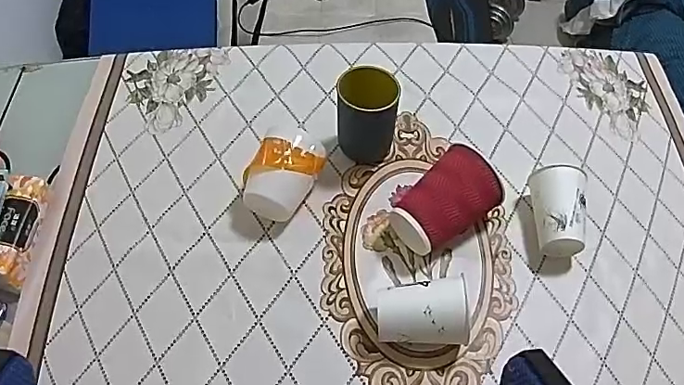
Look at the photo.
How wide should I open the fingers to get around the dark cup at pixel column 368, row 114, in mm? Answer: Probably around 66 mm.
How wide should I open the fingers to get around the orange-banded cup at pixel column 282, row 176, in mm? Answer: Probably around 73 mm.
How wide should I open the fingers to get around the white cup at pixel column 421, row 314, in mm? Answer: Probably around 60 mm.
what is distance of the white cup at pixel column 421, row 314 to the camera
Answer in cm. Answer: Approximately 51.5 cm.
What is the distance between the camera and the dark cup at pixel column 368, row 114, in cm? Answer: The dark cup at pixel column 368, row 114 sits about 60.8 cm away.
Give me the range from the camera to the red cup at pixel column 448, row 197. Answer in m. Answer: About 0.578 m from the camera.
